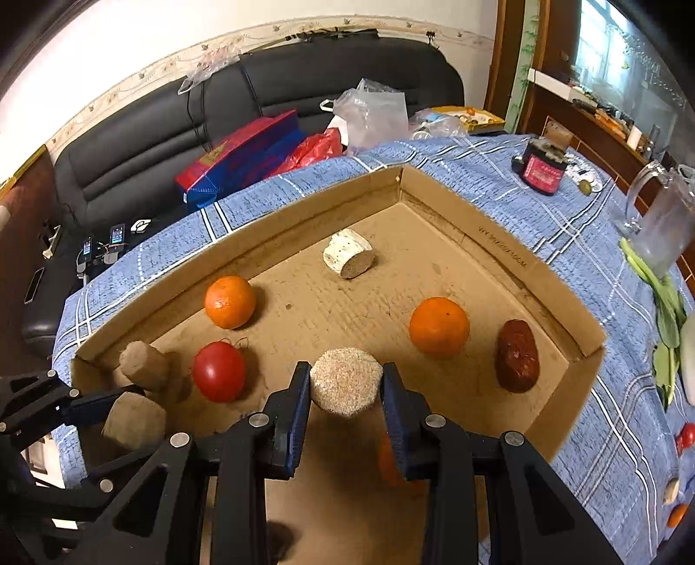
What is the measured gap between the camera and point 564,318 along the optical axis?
0.418 ft

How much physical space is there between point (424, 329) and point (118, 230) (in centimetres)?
85.9

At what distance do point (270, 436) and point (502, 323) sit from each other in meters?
0.153

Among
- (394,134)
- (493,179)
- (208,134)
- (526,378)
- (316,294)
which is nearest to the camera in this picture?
(526,378)

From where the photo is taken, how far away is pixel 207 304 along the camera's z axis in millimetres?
143

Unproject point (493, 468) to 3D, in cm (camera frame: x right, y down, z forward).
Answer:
(4.6, 5.2, 6.0)

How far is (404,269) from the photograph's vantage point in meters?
0.179

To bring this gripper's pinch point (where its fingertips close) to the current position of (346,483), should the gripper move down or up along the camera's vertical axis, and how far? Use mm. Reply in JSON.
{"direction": "down", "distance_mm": 55}

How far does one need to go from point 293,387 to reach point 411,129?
2.949 feet

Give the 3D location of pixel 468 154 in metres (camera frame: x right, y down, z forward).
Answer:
(0.147, -0.171, 0.256)

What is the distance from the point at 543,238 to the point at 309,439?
225 mm

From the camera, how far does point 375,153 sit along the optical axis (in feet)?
0.842

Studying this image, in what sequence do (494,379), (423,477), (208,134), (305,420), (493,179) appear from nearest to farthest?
(423,477)
(305,420)
(494,379)
(493,179)
(208,134)

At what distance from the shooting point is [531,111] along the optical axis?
68.1 cm

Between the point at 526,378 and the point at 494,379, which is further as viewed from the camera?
the point at 494,379

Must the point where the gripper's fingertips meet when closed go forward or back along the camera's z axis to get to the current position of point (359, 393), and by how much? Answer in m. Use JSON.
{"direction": "back", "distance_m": 0.024}

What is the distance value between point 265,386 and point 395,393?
78 mm

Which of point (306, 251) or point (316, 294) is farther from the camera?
point (306, 251)

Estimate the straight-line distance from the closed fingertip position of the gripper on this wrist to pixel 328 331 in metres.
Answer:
0.034

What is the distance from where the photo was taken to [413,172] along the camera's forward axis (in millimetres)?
188

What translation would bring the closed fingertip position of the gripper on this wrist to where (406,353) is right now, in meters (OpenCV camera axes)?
(0.035, -0.006, 0.017)

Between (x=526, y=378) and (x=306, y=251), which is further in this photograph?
(x=306, y=251)

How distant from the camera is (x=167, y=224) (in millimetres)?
744

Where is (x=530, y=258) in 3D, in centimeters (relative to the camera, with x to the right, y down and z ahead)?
(11.9, -2.7, 13.9)

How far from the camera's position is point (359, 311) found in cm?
16.2

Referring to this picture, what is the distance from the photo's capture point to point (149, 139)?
2.034 feet

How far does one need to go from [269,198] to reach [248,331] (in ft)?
0.402
